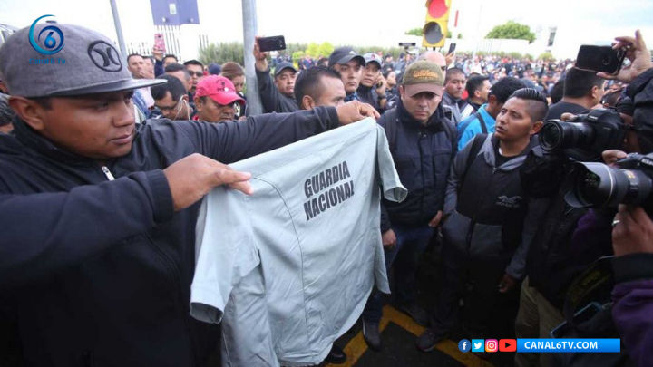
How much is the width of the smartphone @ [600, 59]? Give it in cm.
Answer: 8.2 centimeters
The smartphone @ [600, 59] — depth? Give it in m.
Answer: 1.256 meters
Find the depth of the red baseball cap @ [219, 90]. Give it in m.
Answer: 1.642 meters
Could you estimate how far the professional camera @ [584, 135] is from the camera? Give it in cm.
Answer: 100.3 centimeters
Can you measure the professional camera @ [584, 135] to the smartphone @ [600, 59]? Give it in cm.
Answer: 43.4 centimeters
